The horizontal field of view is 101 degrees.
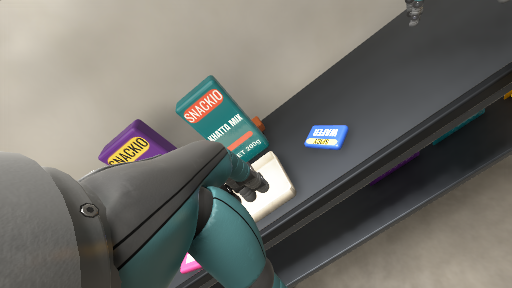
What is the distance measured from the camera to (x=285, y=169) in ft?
1.707

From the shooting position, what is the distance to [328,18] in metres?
0.668

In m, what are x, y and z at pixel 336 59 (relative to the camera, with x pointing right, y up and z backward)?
(0.285, 0.300, -0.749)

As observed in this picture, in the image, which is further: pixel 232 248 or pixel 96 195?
pixel 232 248

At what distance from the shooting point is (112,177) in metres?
0.064

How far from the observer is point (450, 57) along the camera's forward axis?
447 millimetres

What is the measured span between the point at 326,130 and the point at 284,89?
1.040ft

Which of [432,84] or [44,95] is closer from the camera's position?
[432,84]

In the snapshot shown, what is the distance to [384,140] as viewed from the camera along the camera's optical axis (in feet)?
1.365

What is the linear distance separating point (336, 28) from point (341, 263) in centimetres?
107.5

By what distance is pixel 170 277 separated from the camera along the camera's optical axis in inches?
2.58

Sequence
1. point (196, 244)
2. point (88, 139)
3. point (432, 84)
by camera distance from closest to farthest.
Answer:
point (196, 244)
point (432, 84)
point (88, 139)

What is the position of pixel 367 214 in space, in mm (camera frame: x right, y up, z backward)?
(359, -227, -680)

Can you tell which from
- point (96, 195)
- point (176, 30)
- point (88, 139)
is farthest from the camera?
point (88, 139)

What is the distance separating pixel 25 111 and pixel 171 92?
0.399 m

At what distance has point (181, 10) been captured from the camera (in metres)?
0.565

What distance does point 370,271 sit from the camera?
0.991 metres

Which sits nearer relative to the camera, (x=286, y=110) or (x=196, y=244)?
(x=196, y=244)

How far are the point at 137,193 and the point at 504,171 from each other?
1.441 m

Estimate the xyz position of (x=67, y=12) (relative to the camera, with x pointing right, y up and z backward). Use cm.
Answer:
(-45.7, 31.9, -51.2)

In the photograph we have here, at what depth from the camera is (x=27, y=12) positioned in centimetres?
49.5

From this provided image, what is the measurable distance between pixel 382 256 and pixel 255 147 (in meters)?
0.892

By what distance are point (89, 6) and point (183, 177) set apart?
26.56 inches
